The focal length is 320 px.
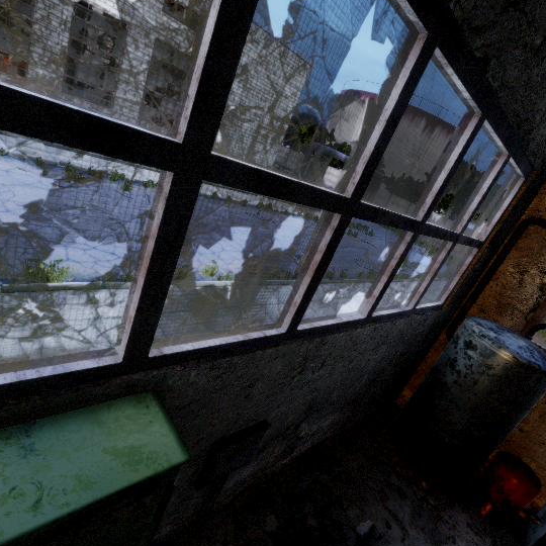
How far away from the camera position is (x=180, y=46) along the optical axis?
21733mm

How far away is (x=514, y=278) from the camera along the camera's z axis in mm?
5698

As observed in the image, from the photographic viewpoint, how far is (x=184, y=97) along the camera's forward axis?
1.34 meters

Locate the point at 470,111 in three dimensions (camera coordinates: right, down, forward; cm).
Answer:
(180, -147, 289)

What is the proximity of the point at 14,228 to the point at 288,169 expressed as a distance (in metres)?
45.4

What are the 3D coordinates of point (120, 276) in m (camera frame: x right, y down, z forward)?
(-3.58, 0.07, 7.72)

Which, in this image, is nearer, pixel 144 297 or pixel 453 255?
pixel 144 297

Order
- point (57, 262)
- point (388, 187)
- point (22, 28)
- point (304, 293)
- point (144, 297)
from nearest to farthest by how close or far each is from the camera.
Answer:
1. point (144, 297)
2. point (304, 293)
3. point (57, 262)
4. point (22, 28)
5. point (388, 187)

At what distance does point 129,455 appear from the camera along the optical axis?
1584 mm

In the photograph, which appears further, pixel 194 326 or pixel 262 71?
pixel 262 71

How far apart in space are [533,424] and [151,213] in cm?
704

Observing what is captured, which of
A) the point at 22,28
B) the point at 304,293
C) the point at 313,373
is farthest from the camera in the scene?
the point at 22,28

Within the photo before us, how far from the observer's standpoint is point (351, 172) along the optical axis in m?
2.26

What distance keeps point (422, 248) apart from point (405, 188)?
39.2 ft

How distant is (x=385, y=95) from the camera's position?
2080 millimetres

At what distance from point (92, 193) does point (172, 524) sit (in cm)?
1148

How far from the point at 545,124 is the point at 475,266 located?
7.52ft

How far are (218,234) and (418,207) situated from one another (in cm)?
1059

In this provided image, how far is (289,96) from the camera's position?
28898 mm

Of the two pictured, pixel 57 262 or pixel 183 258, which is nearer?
pixel 57 262

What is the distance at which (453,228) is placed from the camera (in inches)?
164

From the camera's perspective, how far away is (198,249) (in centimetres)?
1095

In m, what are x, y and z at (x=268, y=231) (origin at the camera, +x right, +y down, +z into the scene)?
(-0.21, -2.16, 16.46)
